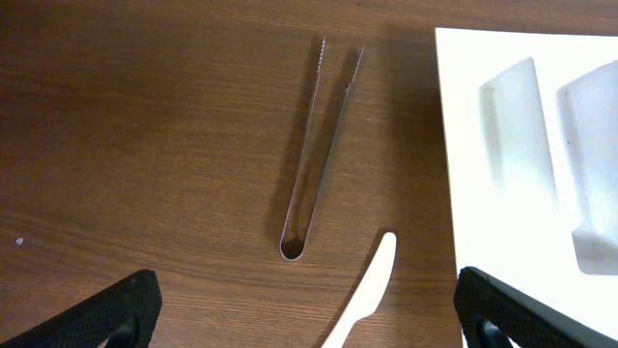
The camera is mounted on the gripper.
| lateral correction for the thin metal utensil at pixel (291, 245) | left |
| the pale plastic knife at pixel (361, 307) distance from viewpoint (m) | 0.27 |
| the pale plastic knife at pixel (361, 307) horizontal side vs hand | right |
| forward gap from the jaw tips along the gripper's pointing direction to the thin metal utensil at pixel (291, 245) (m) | 0.16 |
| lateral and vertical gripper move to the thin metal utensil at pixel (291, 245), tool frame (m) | 0.02 to the left, 0.11 down |
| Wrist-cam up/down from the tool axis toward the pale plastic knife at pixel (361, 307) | down |
